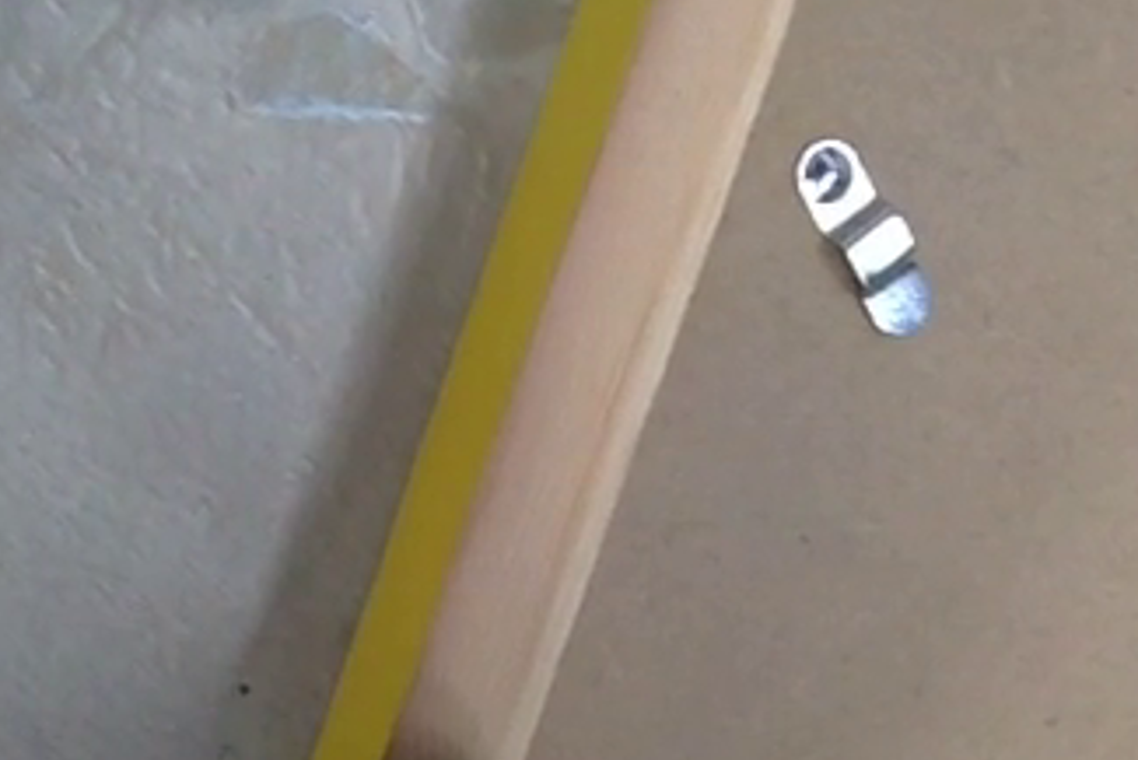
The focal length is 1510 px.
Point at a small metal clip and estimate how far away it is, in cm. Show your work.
Pixel: (852, 215)
Edges: (815, 146), (920, 324)
Apparent span = sqrt((920 - 815)^2 + (324 - 146)^2) = 207 px
True span: about 2.4 cm
Distance from the camera = focal length * true span / apparent span = 1510 * 2.4 / 207 = 17.5 cm
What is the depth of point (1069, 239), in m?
0.180
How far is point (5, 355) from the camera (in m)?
0.148
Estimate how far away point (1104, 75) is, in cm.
17.8
